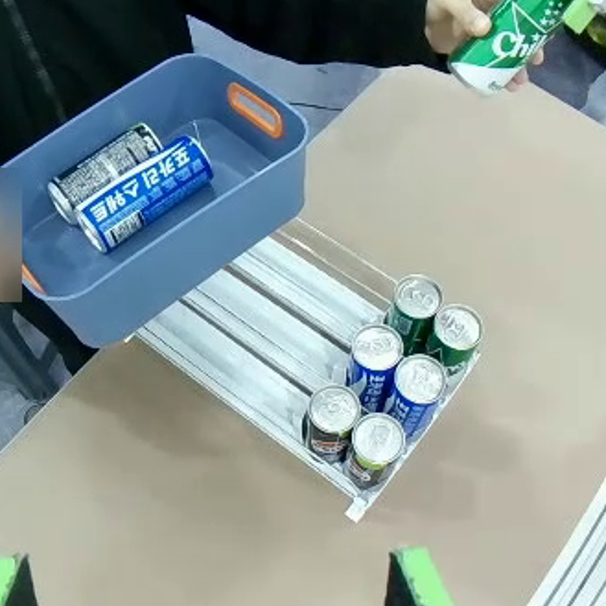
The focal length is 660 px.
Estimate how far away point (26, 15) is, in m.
0.589
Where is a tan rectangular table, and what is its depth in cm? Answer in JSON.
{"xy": [174, 522], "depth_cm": 73.6}
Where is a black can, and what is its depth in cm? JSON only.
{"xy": [104, 174], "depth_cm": 61.4}
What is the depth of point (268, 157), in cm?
65.2
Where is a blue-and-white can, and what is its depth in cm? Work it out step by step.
Pixel: (144, 199)
Edge pixels: (85, 233), (203, 151)
Size in pixels = √((203 - 85)² + (233 - 151)²) = 144 px
Actual size ≈ 13.5 cm
Depth = focal length · actual size / size in pixels = 660 · 13.5 / 144 = 61.9 cm
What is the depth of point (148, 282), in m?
0.558
